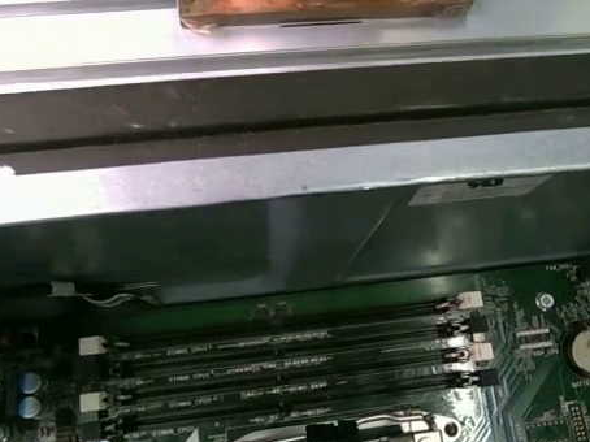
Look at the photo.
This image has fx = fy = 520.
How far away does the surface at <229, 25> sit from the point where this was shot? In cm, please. 27 cm
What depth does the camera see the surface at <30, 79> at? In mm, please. 259 mm
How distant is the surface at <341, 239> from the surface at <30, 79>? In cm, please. 20 cm
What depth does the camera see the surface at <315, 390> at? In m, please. 0.20 m
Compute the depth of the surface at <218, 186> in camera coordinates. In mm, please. 71 mm
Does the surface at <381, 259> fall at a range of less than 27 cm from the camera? Yes
